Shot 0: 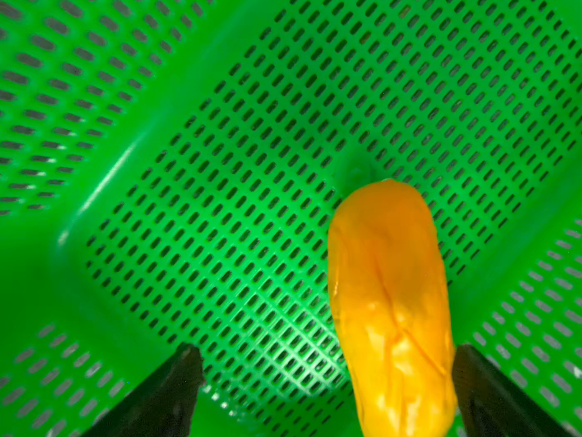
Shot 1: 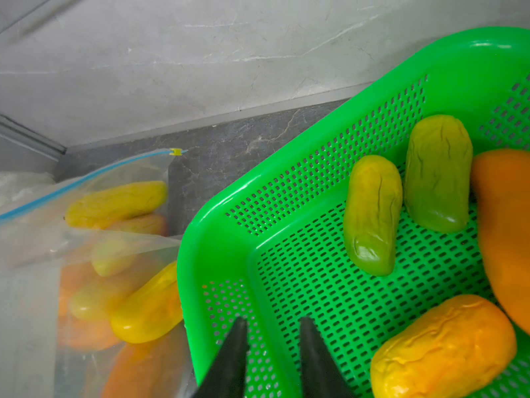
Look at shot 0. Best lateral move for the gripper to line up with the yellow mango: right.
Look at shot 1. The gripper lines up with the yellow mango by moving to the left.
